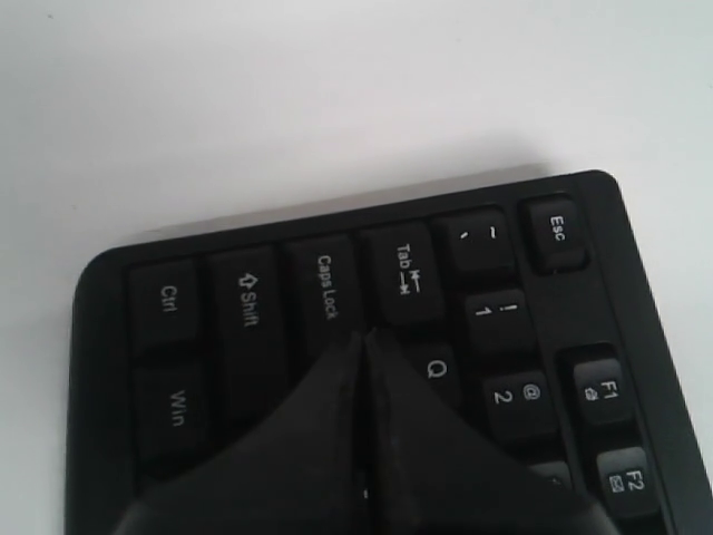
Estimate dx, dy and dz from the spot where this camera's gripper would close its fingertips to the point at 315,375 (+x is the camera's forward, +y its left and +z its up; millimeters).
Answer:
(-27, 8, 12)

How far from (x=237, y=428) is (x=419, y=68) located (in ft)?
0.380

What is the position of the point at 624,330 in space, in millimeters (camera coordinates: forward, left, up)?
(130, -63, -20)

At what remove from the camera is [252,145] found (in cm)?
16.2

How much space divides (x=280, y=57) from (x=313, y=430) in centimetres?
12.7

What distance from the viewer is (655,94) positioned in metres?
0.170

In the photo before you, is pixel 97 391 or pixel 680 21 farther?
pixel 680 21

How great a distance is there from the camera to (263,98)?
0.544 ft

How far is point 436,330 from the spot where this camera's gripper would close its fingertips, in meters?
0.023

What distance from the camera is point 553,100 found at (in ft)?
0.553

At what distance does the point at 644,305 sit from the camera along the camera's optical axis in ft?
0.432

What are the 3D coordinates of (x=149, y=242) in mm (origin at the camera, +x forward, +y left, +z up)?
(153, 57, 1)

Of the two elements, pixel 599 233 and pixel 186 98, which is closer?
pixel 599 233

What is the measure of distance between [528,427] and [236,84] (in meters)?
0.124

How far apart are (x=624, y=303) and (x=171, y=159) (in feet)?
0.416

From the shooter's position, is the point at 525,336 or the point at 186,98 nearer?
the point at 525,336

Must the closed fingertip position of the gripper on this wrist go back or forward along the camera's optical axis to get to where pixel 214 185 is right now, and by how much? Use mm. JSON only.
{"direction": "forward", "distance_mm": 38}

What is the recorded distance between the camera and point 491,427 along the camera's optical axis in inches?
4.79

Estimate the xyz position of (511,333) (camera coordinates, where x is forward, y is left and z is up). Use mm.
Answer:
(127, -36, -21)

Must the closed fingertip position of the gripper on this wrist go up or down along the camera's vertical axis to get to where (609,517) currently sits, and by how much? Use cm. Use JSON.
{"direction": "down", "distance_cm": 2.4}

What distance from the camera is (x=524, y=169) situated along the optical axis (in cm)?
16.3

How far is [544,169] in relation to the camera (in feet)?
0.534

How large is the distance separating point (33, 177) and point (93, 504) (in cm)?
9.0

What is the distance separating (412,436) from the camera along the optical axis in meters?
0.073
